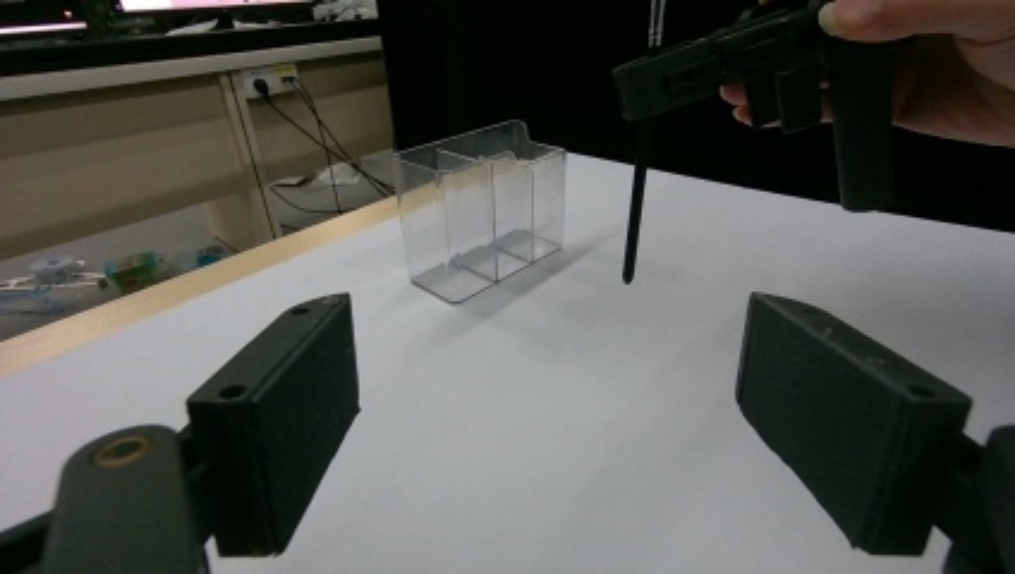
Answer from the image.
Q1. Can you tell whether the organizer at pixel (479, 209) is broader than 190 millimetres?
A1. no

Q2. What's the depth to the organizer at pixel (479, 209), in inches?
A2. It's about 14.1 inches away.

